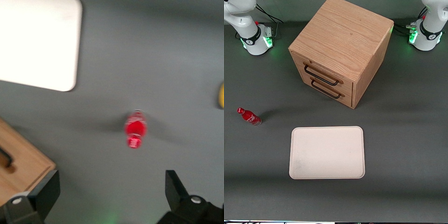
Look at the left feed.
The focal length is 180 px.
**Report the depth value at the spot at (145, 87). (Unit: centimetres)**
53.2cm

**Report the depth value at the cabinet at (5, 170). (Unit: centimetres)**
51.9cm

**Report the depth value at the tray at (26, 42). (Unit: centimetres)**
55.6cm

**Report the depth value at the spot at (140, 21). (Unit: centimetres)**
48.6cm

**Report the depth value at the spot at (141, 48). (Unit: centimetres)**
50.5cm

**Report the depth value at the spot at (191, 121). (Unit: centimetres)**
53.6cm

